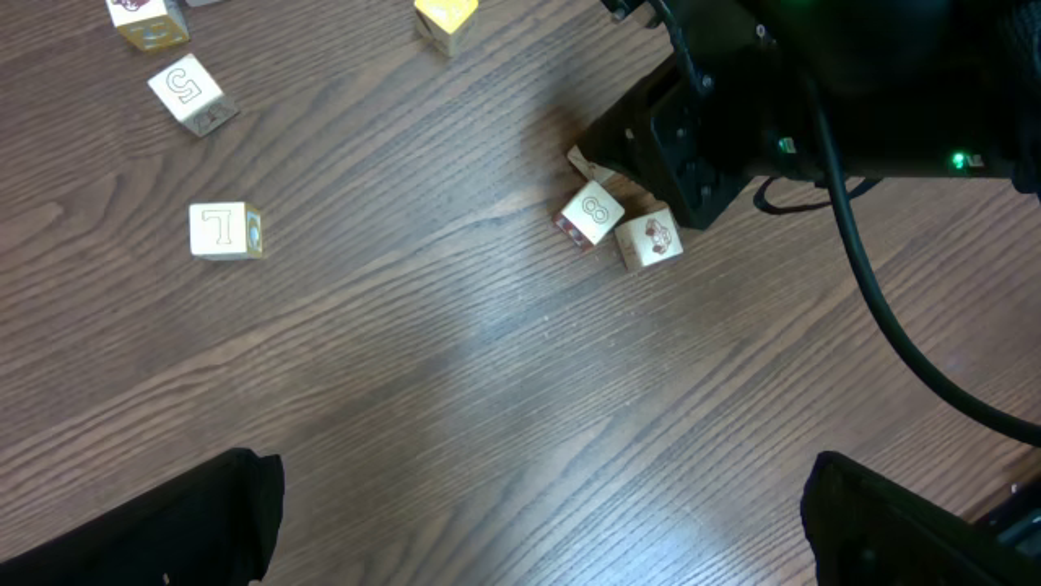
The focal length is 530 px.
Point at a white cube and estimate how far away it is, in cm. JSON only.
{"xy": [648, 235], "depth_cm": 33.5}
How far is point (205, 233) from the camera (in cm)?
29.9
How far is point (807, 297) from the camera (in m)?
0.380
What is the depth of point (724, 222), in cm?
37.5
